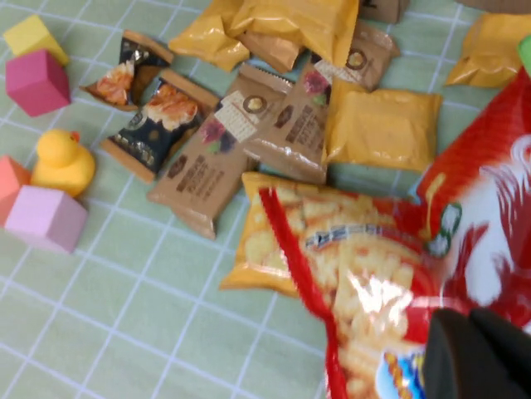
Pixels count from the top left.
Which appears later when sweeping across the photo from left to right, the duck or the brown wafer packet at (202, 182)?
The brown wafer packet.
If a caption for this image read 'the small yellow packet at (380, 128) is on the right, the duck is on the left', would the caption contain an error?
No.
If you cropped rows off the top of the photo one at a time, which of the yellow snack packet at (203, 41) or the brown wafer packet at (202, 182) would disappear first?
The yellow snack packet.
Would the yellow snack packet at (203, 41) have to shift left in the image to move horizontally toward the small yellow packet at (380, 128)?
No.
